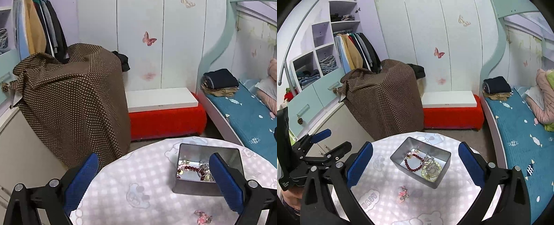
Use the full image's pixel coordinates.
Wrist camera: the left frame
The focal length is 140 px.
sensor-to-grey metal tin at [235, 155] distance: 26.5 centimetres
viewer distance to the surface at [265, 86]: 94.0 centimetres
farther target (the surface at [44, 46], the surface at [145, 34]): The surface at [145, 34]
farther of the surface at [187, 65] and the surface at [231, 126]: The surface at [187, 65]
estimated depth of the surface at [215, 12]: 93.7 centimetres
